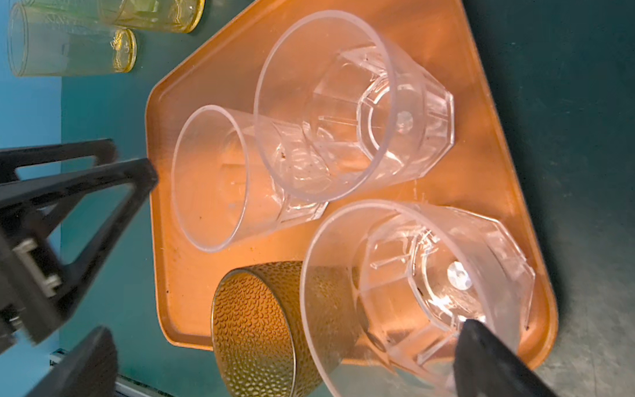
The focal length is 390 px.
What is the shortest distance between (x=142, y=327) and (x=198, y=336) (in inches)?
5.32

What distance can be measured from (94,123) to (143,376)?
1.223 ft

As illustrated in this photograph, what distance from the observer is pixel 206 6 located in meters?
0.393

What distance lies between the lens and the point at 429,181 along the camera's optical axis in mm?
244

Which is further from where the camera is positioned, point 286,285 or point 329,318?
point 286,285

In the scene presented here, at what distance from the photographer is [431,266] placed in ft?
0.791

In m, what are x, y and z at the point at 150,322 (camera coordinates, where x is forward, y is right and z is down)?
(0.485, -0.202, 0.135)

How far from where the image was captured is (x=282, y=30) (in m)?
0.316

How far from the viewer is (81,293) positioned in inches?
7.57

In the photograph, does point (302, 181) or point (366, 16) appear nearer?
point (302, 181)

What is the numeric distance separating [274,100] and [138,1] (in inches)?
9.36

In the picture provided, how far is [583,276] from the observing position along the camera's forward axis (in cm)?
20.3

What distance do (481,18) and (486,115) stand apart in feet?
0.170

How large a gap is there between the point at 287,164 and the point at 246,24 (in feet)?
0.646

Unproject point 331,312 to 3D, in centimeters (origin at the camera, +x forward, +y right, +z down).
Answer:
(20.1, 0.5, 4.8)

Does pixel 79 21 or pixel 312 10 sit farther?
pixel 79 21

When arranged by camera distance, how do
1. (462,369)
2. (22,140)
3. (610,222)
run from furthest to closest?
(22,140) > (610,222) > (462,369)

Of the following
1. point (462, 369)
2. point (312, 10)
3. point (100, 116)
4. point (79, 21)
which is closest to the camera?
point (462, 369)

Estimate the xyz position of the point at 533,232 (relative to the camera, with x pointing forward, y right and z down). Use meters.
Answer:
(0.204, 0.101, 0.012)

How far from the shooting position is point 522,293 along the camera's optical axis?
0.201m

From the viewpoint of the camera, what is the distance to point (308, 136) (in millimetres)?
231

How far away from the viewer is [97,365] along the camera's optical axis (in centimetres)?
9.1

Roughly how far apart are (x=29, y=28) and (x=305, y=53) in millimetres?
387
